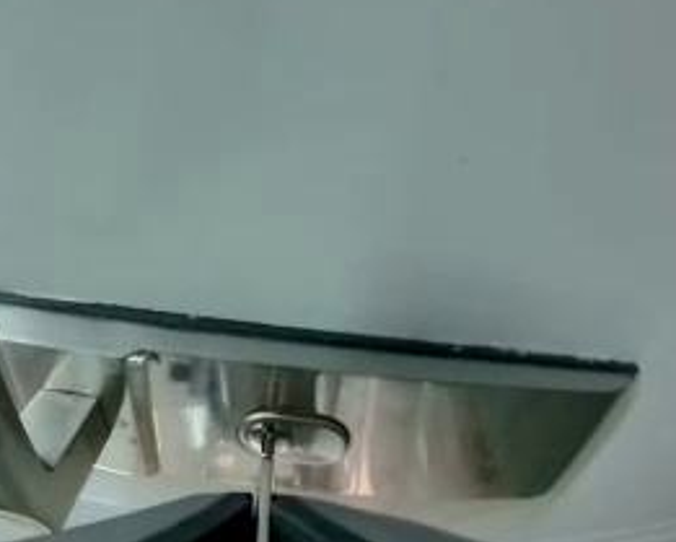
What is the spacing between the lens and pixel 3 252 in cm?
9.6

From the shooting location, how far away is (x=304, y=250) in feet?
0.344

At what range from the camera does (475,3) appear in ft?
0.266

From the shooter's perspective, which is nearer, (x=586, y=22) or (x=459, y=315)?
(x=586, y=22)

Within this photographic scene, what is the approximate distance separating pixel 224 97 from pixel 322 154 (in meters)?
0.027

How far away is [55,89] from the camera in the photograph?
79mm

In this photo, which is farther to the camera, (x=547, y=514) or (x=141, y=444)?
(x=547, y=514)

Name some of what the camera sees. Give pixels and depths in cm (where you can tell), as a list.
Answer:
- thin key (262, 504)
- keyhole (296, 431): 12.5 cm

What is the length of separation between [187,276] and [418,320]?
69mm

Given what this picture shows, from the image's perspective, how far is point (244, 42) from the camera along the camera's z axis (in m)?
0.081

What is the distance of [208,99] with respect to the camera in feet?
0.282

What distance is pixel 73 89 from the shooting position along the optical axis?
0.264ft

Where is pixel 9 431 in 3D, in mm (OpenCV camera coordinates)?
(-95, 47, 84)

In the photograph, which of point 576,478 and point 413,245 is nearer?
point 413,245

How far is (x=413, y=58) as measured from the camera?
0.282 ft

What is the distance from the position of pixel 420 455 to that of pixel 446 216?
0.089 metres

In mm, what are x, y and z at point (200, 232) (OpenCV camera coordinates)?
(-37, -11, 100)

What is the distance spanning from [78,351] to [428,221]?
0.365 ft
